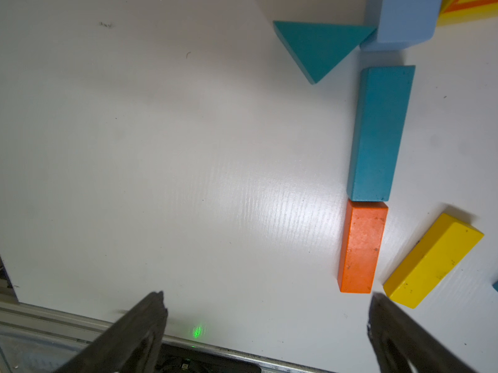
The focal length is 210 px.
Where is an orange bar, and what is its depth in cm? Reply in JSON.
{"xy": [361, 249], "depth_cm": 18.4}
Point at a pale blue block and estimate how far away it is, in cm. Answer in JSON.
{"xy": [401, 22], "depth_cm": 11.2}
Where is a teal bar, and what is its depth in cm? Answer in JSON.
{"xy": [379, 132], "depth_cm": 14.7}
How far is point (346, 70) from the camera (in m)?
0.148
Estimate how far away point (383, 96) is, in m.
0.139
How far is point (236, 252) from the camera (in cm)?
21.6
